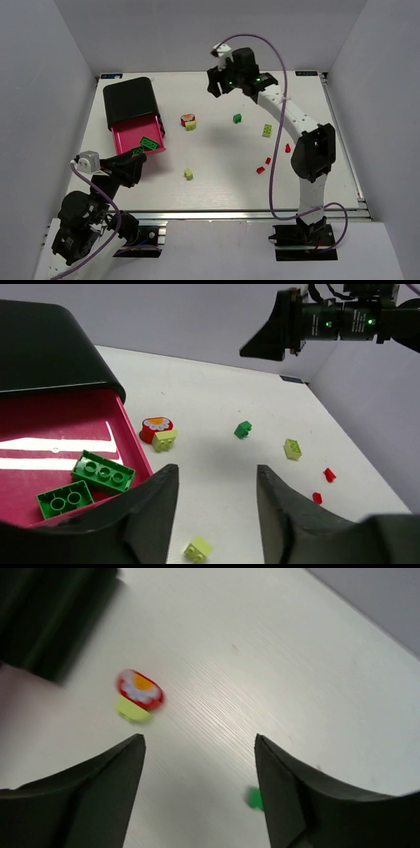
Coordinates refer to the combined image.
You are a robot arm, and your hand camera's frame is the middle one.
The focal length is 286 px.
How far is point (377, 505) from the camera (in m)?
0.72
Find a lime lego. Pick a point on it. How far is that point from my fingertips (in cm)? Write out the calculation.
Where the fingertips would meet: pixel (216, 470), depth: about 14.9 cm
Lime lego: pixel (197, 549), depth: about 41.6 cm
Ahead = object depth - fingertip depth = 41.6 - 14.9 = 26.7 cm
Right of the fingertips: about -3.7 cm
Down from the fingertips: about 14.6 cm
Total distance = sqrt(ahead^2 + right^2 + down^2) = sqrt(26.7^2 + (-3.7)^2 + 14.6^2) = 30.7 cm
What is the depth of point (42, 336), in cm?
36.6
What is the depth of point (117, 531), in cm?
7.0
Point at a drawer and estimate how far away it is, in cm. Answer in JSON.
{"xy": [43, 443], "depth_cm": 32.7}
